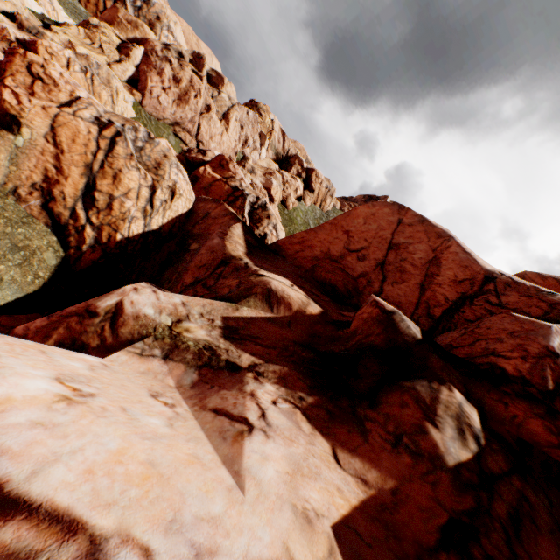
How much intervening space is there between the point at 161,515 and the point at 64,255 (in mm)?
16320

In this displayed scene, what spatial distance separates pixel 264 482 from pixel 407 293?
1731cm

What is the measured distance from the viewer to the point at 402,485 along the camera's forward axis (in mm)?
5945

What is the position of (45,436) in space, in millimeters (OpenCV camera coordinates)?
(-2872, 1916, 3436)

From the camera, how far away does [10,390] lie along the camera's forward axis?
3.77 meters

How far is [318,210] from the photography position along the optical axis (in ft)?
186

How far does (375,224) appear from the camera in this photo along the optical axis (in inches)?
926

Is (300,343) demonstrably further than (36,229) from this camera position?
No

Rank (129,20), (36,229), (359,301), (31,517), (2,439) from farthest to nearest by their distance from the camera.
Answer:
(129,20) > (359,301) > (36,229) > (2,439) > (31,517)

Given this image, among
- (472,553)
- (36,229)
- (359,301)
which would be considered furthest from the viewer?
(359,301)

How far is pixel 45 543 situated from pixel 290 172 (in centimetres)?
5534

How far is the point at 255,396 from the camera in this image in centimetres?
717

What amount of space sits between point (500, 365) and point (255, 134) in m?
41.7

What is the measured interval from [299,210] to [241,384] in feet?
148

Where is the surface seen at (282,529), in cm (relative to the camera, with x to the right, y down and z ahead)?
(3, 357, 400)

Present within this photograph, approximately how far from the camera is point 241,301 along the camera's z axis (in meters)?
12.2

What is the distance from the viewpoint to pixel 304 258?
79.0 feet

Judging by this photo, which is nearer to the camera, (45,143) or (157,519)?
(157,519)

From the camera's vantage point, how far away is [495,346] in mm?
10969

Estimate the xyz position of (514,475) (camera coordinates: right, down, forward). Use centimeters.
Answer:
(600, 501, 717)

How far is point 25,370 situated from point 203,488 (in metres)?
3.26

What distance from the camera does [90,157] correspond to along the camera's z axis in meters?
15.8

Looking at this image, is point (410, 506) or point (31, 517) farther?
point (410, 506)
